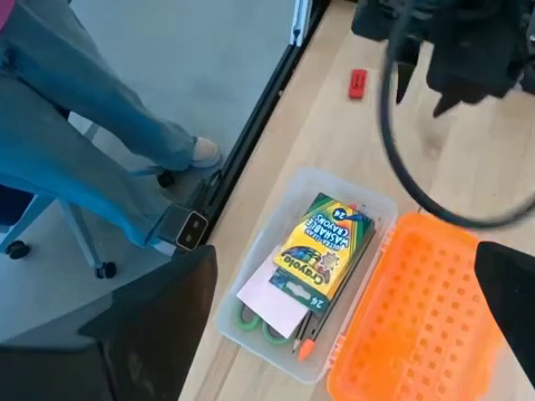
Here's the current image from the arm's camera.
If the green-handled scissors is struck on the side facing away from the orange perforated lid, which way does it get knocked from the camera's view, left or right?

right

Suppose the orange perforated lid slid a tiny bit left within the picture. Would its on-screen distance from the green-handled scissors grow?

no

